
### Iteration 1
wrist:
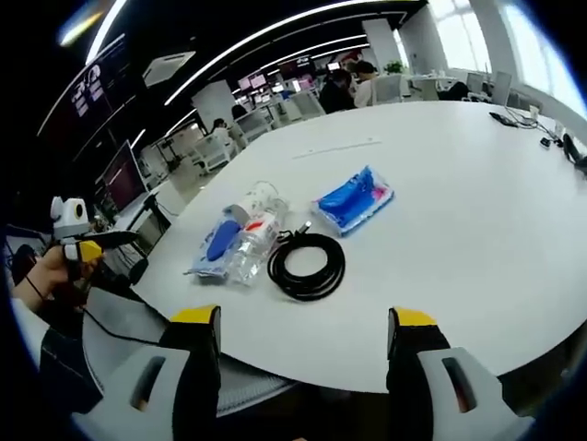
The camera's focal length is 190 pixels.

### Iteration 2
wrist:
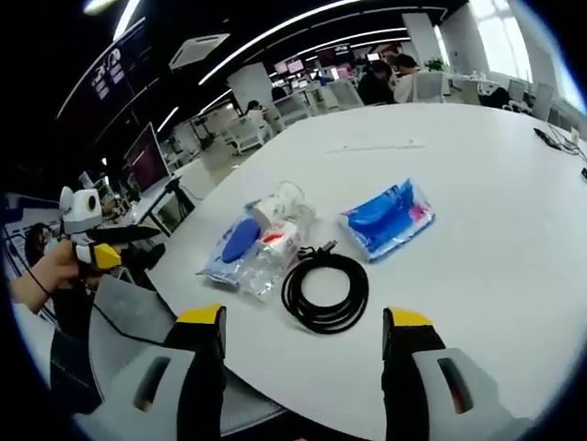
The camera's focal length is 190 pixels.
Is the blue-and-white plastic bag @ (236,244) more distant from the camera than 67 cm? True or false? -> false
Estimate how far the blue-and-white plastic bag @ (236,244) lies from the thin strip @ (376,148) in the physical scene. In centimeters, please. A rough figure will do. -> The distance is about 43 cm.
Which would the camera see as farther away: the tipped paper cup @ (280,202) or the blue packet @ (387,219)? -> The tipped paper cup is deeper.
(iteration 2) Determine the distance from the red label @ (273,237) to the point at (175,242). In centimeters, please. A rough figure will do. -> 46 cm
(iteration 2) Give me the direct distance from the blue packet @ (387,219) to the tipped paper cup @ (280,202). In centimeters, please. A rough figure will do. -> About 18 cm.
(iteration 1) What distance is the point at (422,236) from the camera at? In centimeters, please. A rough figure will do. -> Its depth is about 23 cm.
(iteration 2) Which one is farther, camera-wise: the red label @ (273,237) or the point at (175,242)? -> The point at (175,242) is farther.
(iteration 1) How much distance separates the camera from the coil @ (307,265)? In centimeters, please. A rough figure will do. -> The camera is 28 cm from the coil @ (307,265).
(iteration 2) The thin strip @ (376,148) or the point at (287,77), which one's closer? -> the thin strip @ (376,148)
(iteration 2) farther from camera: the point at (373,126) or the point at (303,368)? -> The point at (373,126), by depth.
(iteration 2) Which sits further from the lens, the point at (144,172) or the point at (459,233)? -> The more distant is the point at (144,172).
